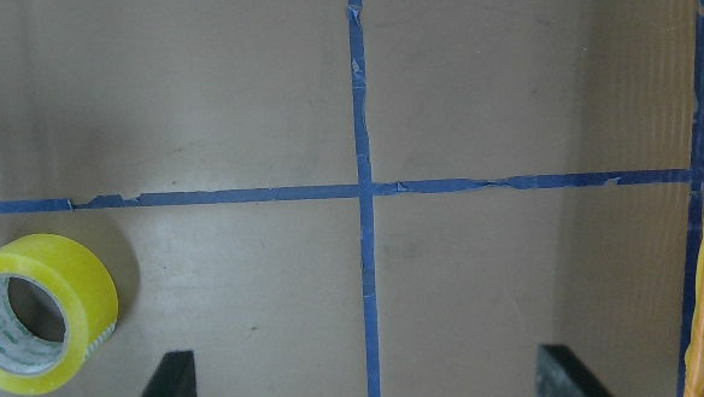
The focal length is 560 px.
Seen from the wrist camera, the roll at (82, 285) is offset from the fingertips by nineteen centimetres to the left.
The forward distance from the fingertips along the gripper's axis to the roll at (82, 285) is twenty-five centimetres.
